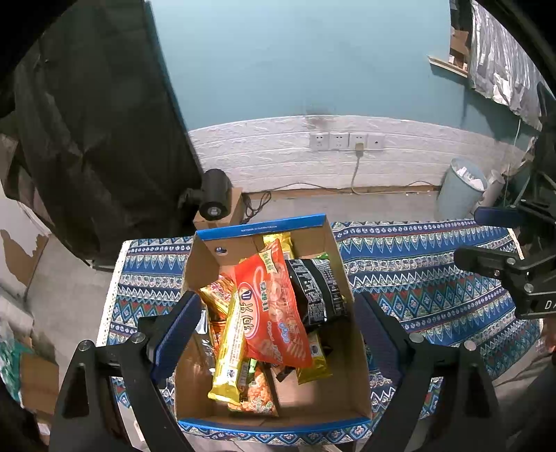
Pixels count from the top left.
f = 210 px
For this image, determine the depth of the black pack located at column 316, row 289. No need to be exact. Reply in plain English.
The camera is 25 centimeters from the black pack located at column 316, row 289.
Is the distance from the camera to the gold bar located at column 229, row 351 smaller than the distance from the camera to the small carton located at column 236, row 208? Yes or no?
Yes.
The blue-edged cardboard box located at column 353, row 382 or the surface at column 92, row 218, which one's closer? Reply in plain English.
I'd say the blue-edged cardboard box located at column 353, row 382.
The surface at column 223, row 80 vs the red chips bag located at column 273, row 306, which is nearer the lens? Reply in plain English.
Closer: the red chips bag located at column 273, row 306
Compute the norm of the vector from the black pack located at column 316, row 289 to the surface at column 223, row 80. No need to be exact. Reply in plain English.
Around 79 centimeters.
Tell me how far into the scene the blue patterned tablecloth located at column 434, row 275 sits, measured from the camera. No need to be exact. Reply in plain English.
Close to 36 centimeters.
